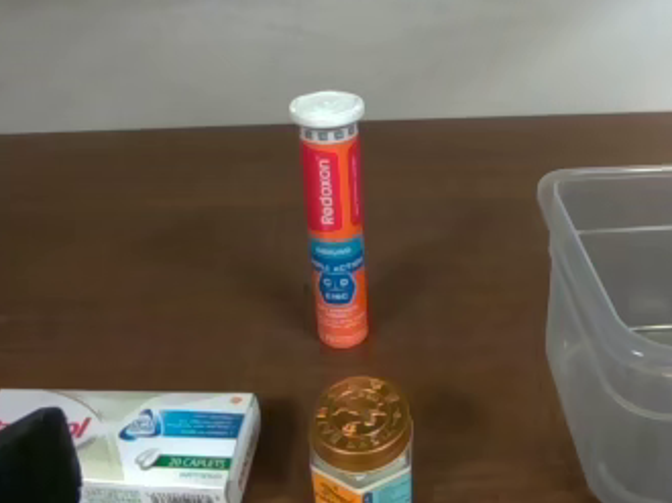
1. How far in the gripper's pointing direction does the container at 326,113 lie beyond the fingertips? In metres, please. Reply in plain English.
Measured along the approach axis, the fingertips are short of the container at 326,113 by 0.206 m.
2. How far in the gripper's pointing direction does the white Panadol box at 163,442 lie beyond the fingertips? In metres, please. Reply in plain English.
Measured along the approach axis, the fingertips are short of the white Panadol box at 163,442 by 0.126 m.
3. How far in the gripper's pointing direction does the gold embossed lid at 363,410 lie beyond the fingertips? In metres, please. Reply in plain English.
Measured along the approach axis, the fingertips are short of the gold embossed lid at 363,410 by 0.121 m.
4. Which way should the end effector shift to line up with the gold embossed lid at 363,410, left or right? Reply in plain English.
To bring the tool in line with the gold embossed lid at 363,410, nudge it left.
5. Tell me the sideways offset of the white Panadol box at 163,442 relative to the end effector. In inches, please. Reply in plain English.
Taken left-right from the claw, the white Panadol box at 163,442 is located 3.8 in left.
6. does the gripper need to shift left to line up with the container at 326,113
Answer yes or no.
Yes.
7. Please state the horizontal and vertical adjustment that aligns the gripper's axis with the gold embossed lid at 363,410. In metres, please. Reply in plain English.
The alignment correction needed for the gold embossed lid at 363,410 in the gripper's frame is 0.015 m left and 0.108 m down.
